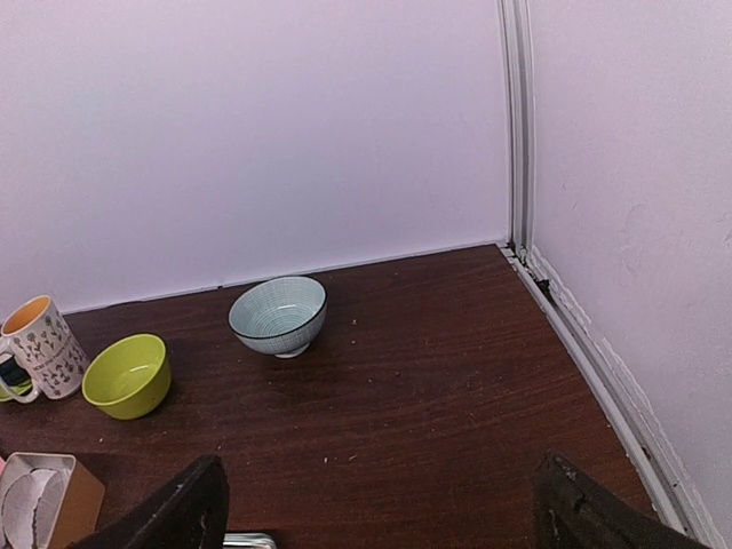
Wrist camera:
(1) For this image, determine the depth of pixel (233, 219). Use centimeters.
Solution: 54.7 cm.
(2) For this image, determine the depth of pixel (588, 372). Use centimeters.
Solution: 33.7 cm.
(3) For this image, determine the depth of pixel (469, 168). Use centimeters.
Solution: 53.2 cm.
(4) For this image, determine the depth of pixel (296, 145). Use centimeters.
Solution: 50.0 cm.
(5) For this image, determine the depth of pixel (302, 315). Use centimeters.
Solution: 44.4 cm.
(6) For this image, determine the depth of pixel (180, 201). Use centimeters.
Solution: 52.4 cm.
(7) How far off is pixel (272, 217) from whoever took this picture? Use centimeters.
Solution: 55.1 cm.
